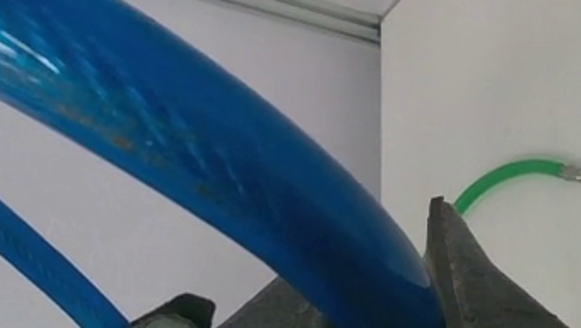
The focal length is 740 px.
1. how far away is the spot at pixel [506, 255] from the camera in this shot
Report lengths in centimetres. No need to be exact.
58 centimetres
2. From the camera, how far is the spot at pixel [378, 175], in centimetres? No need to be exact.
91 centimetres
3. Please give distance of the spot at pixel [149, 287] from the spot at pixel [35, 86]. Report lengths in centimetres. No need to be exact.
73 centimetres
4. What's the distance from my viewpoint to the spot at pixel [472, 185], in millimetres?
640 millimetres
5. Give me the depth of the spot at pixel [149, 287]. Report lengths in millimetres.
776 millimetres
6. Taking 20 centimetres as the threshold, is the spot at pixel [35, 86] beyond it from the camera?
No
